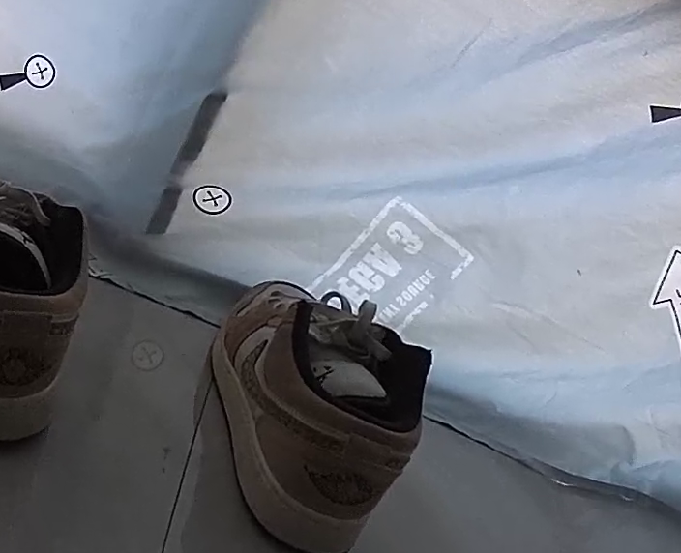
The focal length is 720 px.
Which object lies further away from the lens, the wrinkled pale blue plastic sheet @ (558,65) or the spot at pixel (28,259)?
the wrinkled pale blue plastic sheet @ (558,65)
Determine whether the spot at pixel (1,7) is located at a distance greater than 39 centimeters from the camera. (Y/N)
Y
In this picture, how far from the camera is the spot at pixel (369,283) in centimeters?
58.6 centimeters
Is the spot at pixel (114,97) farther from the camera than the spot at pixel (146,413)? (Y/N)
Y
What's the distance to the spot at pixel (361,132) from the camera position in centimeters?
53.9 centimeters
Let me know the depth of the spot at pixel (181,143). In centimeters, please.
54.7 centimeters
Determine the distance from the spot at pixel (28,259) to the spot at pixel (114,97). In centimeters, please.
23.7 centimeters
